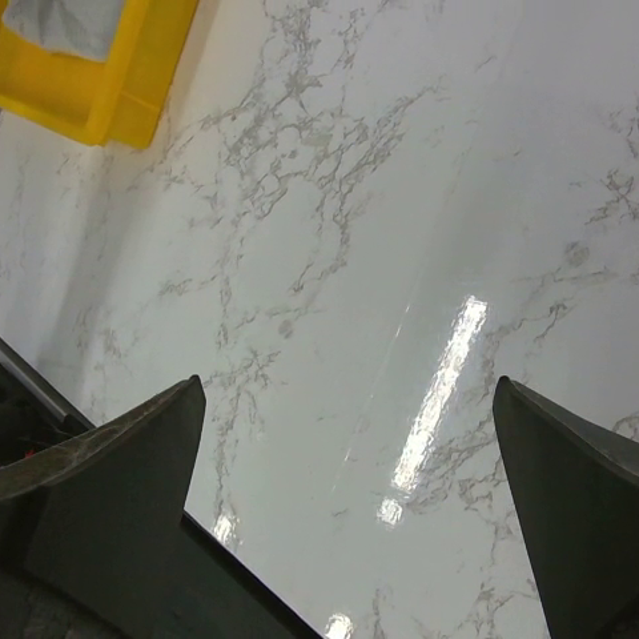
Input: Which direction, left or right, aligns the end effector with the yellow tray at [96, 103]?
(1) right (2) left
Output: 2
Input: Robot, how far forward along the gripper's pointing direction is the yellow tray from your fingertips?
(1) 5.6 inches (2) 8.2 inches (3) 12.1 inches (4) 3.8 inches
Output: 3
